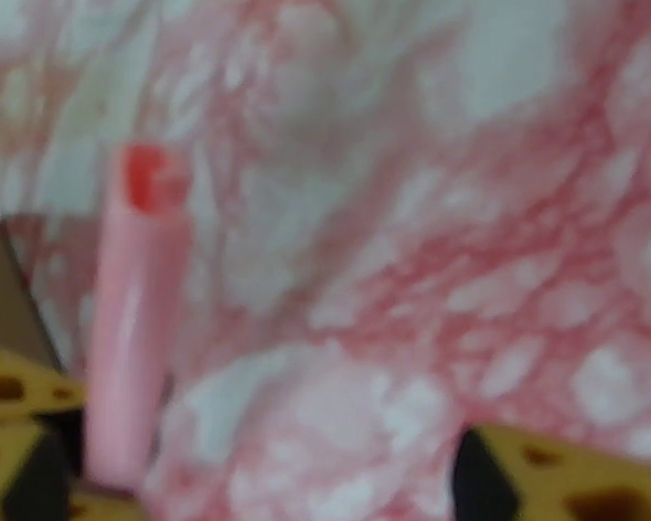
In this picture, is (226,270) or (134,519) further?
(226,270)

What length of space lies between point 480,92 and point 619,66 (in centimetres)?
4.2

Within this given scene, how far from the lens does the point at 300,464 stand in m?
0.250

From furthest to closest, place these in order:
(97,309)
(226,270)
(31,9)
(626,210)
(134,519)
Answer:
(31,9) > (226,270) > (626,210) > (134,519) > (97,309)

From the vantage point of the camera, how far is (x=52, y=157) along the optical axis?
35.6cm

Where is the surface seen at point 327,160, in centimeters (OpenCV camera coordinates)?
(0.1, -3.2, 23.7)

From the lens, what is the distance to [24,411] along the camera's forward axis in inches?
6.13

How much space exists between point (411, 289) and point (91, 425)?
0.362 ft

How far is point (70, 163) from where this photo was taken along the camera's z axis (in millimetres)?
343

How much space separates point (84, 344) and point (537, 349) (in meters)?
0.226

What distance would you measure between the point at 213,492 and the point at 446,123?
0.171 meters

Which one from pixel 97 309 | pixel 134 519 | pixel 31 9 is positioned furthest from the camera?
pixel 31 9

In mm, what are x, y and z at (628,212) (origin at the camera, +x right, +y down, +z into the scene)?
(76, -9, 173)

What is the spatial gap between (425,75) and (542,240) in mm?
61

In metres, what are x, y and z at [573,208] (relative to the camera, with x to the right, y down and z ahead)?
(0.064, -0.012, 0.183)

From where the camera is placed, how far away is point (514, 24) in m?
0.191

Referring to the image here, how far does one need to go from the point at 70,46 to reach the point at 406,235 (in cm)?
22.1

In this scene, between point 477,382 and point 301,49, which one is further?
point 301,49

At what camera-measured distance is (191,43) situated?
280 mm

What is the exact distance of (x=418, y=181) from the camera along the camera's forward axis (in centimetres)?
21.5

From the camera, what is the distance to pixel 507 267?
198 millimetres

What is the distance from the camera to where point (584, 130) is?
180 mm

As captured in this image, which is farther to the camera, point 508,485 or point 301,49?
point 301,49
